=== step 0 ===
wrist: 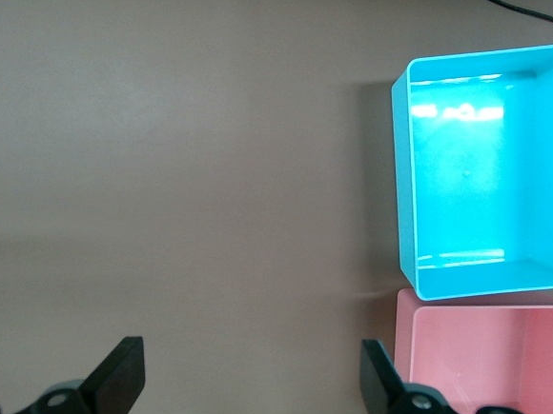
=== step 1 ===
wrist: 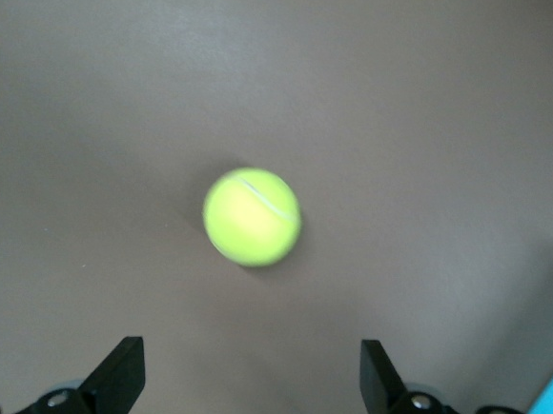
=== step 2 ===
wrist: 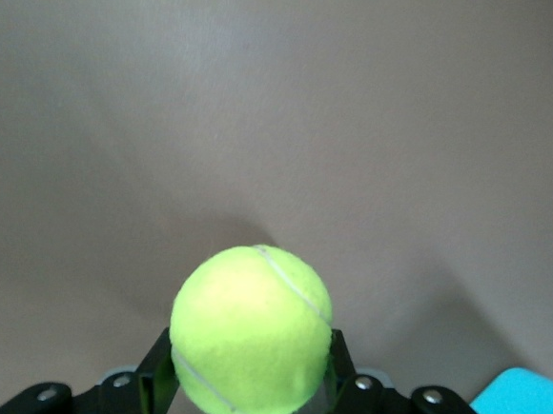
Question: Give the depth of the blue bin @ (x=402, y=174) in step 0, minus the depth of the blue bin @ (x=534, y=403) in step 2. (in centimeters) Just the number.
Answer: 36.6

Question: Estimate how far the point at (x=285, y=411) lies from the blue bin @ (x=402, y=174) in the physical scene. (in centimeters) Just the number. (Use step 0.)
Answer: 44.4

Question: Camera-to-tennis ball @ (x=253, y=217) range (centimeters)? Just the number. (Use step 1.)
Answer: 24.6

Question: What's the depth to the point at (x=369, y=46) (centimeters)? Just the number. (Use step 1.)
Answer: 28.7

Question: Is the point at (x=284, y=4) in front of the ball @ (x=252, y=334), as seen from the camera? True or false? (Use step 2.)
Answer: false

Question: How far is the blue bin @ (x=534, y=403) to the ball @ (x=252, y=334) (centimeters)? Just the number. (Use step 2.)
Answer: 13.7

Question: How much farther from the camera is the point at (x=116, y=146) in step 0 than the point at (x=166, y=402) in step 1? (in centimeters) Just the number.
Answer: 27.5

